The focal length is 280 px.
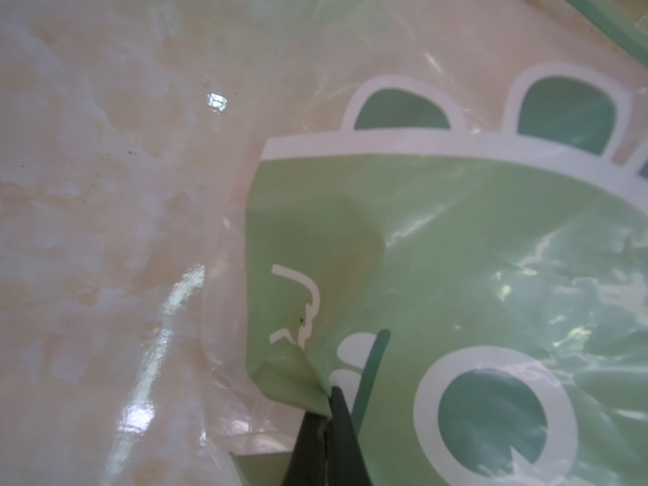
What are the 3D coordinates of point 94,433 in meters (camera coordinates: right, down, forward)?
(-0.093, 0.072, 0.115)

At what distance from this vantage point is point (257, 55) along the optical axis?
13.3 centimetres

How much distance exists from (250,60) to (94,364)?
14.1cm

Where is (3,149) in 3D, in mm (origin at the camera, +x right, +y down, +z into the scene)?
(-124, -34, 111)

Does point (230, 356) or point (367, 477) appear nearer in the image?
point (367, 477)

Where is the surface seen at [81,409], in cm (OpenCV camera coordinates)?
(-9.7, 6.3, 11.5)

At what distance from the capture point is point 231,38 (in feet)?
0.429

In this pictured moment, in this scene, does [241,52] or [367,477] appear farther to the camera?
[241,52]

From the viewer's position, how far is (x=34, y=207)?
11.2 centimetres

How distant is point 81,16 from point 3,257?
3.77 inches

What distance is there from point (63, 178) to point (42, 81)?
0.037m

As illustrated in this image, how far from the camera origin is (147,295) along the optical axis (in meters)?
0.121

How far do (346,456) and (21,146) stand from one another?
155mm

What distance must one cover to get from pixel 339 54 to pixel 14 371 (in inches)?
7.41

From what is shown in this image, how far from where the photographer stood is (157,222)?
122 mm

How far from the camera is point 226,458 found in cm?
12.7

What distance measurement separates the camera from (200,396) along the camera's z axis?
0.409ft

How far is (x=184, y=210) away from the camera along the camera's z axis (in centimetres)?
12.5

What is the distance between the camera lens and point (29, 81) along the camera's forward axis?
0.370 ft

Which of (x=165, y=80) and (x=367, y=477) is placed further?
(x=165, y=80)

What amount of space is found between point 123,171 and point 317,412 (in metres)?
0.117
